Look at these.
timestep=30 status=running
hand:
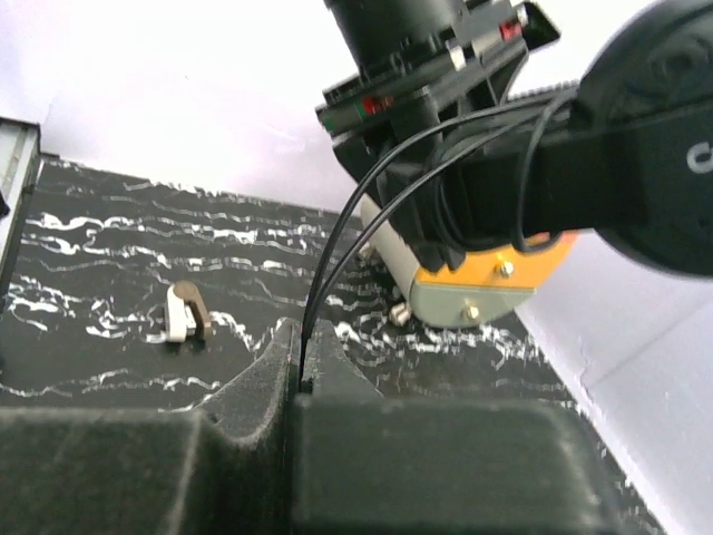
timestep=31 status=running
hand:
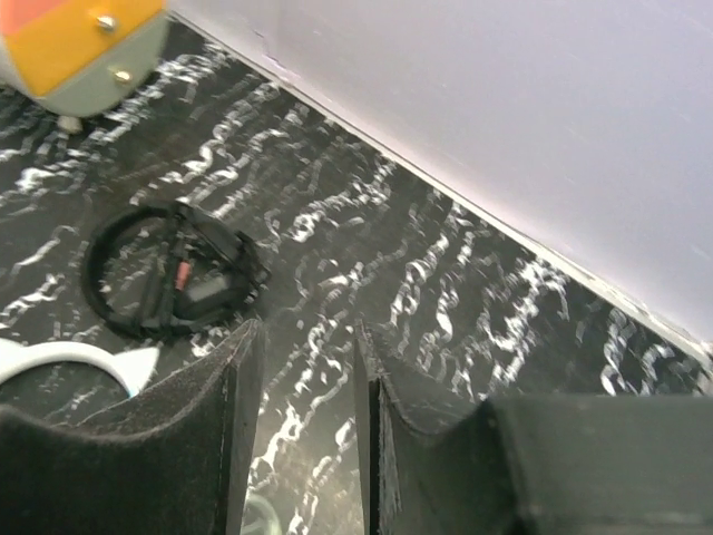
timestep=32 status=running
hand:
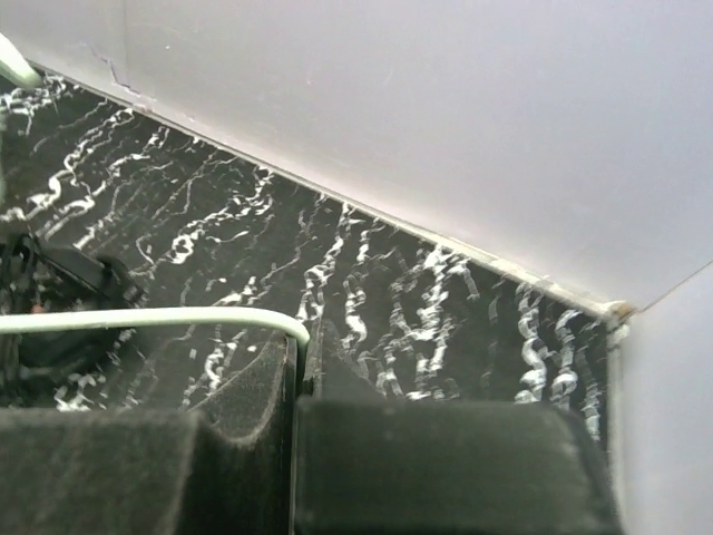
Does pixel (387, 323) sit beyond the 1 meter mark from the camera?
no
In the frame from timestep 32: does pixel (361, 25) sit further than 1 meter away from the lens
no
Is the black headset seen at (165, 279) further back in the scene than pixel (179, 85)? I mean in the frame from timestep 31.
no
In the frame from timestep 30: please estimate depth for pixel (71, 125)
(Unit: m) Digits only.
0.63
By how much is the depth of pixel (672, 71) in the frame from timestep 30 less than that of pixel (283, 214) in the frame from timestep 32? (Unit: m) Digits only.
0.51
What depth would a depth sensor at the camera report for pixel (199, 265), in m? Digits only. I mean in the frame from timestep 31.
0.58
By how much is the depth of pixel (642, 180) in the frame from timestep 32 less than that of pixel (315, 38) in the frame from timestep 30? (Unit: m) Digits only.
0.09
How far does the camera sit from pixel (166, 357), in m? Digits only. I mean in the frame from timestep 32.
0.47
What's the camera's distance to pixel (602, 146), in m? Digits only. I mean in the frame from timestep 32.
0.55
